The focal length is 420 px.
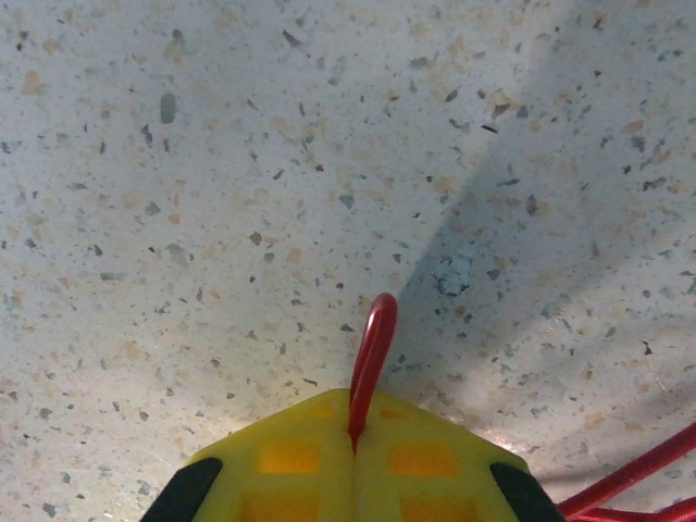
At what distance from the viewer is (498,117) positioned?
0.077 metres

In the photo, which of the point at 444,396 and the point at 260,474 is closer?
the point at 260,474

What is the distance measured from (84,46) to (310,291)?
6.3 centimetres

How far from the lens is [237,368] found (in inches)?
3.68

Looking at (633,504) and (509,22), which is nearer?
(509,22)

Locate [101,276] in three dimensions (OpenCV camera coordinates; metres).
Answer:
(-0.053, 0.003, 0.090)

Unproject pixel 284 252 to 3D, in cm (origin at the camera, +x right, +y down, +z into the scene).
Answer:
(-1.3, -0.2, 8.6)

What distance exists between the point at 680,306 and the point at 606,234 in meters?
0.022

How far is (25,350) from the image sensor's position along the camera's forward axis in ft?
0.314

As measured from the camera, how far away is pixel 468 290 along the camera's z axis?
8.6cm

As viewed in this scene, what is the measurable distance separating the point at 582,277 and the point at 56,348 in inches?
4.51

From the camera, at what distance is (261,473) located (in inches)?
2.42

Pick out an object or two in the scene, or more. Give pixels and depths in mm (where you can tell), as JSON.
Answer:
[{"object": "pale speckled stone-look table", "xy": [218, 163], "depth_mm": 82}, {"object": "thin glossy red wire", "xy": [371, 348]}]

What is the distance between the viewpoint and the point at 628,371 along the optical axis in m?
0.088

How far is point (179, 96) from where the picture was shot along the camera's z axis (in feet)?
0.260

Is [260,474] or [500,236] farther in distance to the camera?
[500,236]

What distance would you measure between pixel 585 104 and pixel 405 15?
0.036 m

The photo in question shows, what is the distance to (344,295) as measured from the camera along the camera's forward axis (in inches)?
3.44
